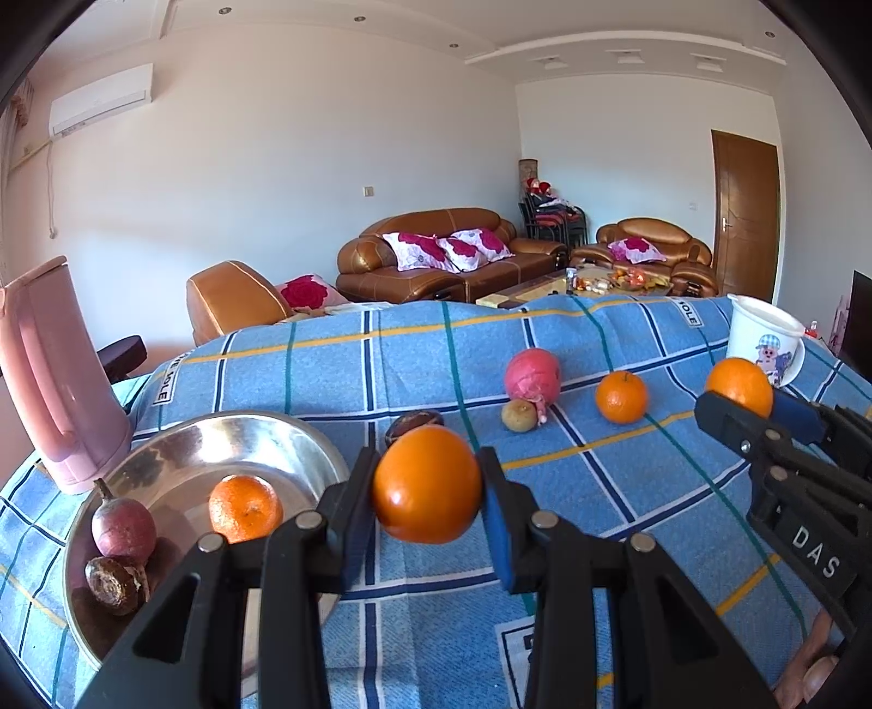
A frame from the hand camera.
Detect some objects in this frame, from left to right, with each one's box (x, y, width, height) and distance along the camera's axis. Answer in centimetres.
1. metal bowl: [64, 411, 285, 285], 21.6 cm
2. brown leather sofa: [186, 261, 108, 84], 105.6 cm
3. brown leather sofa: [336, 208, 230, 95], 233.5 cm
4. white floral pillow: [382, 232, 76, 41], 227.9 cm
5. white floral pillow: [437, 237, 52, 35], 245.4 cm
6. white floral pillow: [451, 229, 62, 33], 277.1 cm
7. small brown potato: [501, 399, 37, 33], 24.5 cm
8. pink radish: [504, 348, 57, 76], 25.2 cm
9. brown leather sofa: [570, 218, 149, 79], 238.4 cm
10. white floral pillow: [607, 237, 61, 28], 260.3 cm

